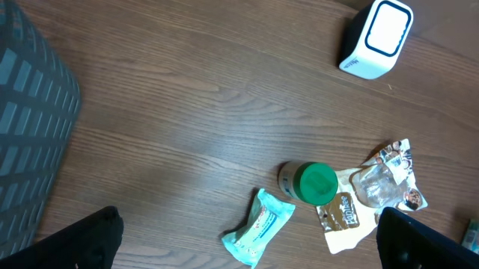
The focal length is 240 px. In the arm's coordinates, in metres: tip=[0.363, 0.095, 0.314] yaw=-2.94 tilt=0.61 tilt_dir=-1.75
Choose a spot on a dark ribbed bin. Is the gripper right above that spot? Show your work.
Dark ribbed bin: at (40, 103)
Where the gripper would land: (190, 174)
Offset right in the picture ≈ -0.164 m
Offset up in the picture ≈ 0.080 m
Picture right, in the arm's axes = (cos(yaw), sin(yaw)) = (cos(-2.94), sin(-2.94)) = (-0.980, -0.200)
Picture up, in the arm's axes = (-sin(yaw), cos(yaw)) = (0.200, -0.980)
Move = offset right × picture right + offset up × picture up = -0.164 × (-0.980, -0.200) + 0.080 × (0.200, -0.980) = (0.177, -0.046) m
New position = tip + move = (0.363, 0.095) + (0.177, -0.046) = (0.540, 0.049) m
Distance to move = √(0.177² + (-0.046)²) = 0.183 m
Lined up (within 0.02 m)? 0.183 ≥ 0.02, so no
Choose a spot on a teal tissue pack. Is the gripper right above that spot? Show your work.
Teal tissue pack: at (245, 242)
Where the gripper would land: (190, 174)
Offset right in the picture ≈ 0.087 m
Offset up in the picture ≈ -0.107 m
Picture right, in the arm's axes = (cos(yaw), sin(yaw)) = (cos(-2.94), sin(-2.94)) = (-0.980, -0.200)
Picture up, in the arm's axes = (-sin(yaw), cos(yaw)) = (0.200, -0.980)
Move = offset right × picture right + offset up × picture up = 0.087 × (-0.980, -0.200) + (-0.107) × (0.200, -0.980) = (-0.107, 0.087) m
New position = tip + move = (0.363, 0.095) + (-0.107, 0.087) = (0.256, 0.182) m
Distance to move = √((-0.107)² + 0.087²) = 0.138 m
Lined up (within 0.02 m)? 0.138 ≥ 0.02, so no
